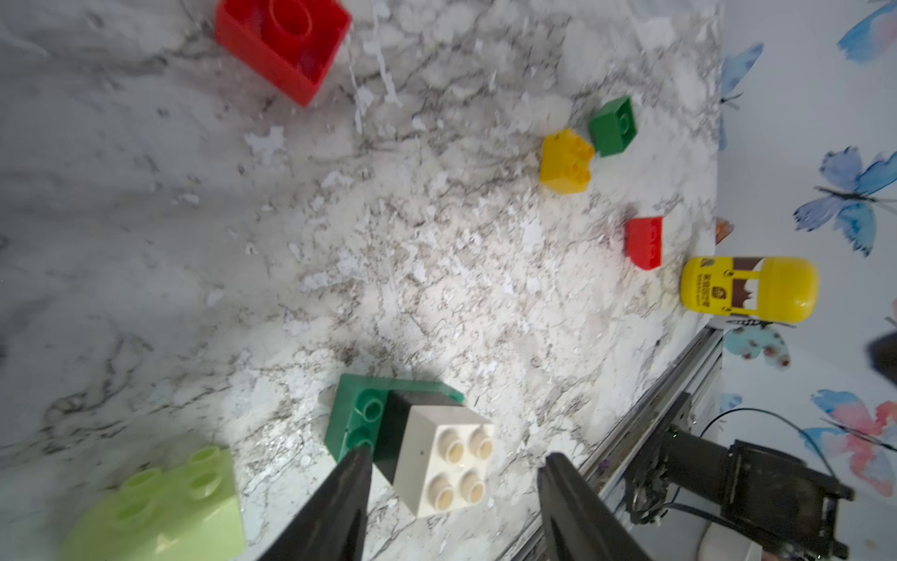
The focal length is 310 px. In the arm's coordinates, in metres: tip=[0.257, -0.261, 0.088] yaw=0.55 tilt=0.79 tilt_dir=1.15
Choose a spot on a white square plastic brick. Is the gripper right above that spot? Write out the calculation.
White square plastic brick: pixel (446, 441)
Spot straight below the gripper: (372, 403)
Gap right in the image ≈ 0.013 m
Gap up in the image ≈ -0.006 m
Image right, in the arm's axes = (cos(yaw), sin(yaw)) = (cos(0.55), sin(0.55)) = (0.853, 0.523)
Image up, in the arm's axes = (-sin(yaw), cos(yaw)) = (-0.523, 0.853)
Move = gap right × image right + gap up × image up = 0.013 × (0.853, 0.523) + (-0.006) × (-0.523, 0.853) = (0.014, 0.002) m
Target = tip + move = (0.257, -0.261) + (0.014, 0.002) = (0.271, -0.259) m
Length of the move = √(0.014² + 0.002²) = 0.014 m
Lined up (within 0.02 m)? 0.014 < 0.02, so yes
